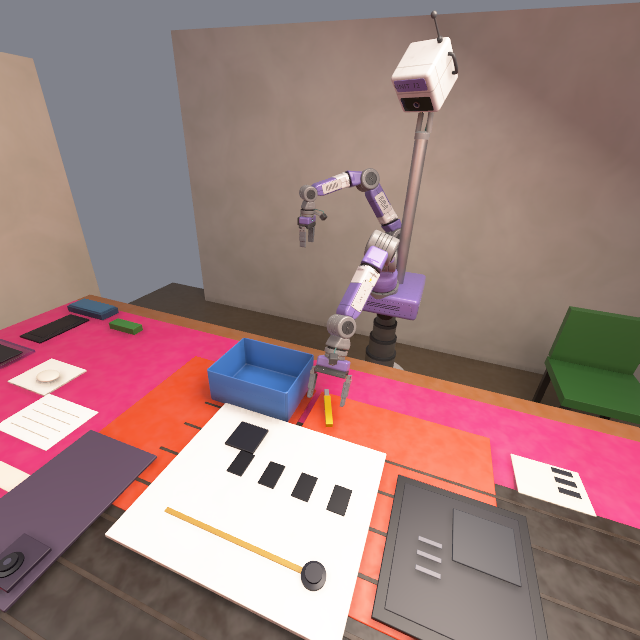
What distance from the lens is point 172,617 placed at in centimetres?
60.3

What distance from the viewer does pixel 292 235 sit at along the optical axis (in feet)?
9.547

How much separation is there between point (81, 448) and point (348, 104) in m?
2.485

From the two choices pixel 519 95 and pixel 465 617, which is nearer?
pixel 465 617

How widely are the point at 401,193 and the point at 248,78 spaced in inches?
56.07

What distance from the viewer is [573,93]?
6.289ft

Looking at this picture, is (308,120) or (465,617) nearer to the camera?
(465,617)

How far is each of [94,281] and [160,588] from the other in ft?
6.675

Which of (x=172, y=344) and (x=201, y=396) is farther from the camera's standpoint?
(x=172, y=344)

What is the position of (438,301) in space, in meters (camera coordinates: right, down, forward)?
(0.959, -0.150, 2.709)

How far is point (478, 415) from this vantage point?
3.644 ft

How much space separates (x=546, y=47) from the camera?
1875mm

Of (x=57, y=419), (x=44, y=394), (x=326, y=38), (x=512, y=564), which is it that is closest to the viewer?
(x=512, y=564)

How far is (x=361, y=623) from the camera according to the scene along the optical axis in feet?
1.994

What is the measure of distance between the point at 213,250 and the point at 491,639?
127.89 inches

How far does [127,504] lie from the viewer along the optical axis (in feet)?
2.557

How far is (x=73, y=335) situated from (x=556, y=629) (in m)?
1.769

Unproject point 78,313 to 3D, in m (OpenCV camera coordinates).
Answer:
(-1.150, -0.031, 1.595)

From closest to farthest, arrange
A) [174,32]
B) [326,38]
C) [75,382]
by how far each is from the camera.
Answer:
[75,382]
[326,38]
[174,32]

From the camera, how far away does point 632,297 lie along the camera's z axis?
7.341ft

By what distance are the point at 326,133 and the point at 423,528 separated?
252.1cm

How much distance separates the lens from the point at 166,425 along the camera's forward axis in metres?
0.996

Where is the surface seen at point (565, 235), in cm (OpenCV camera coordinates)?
(162.8, -56.0, 222.0)
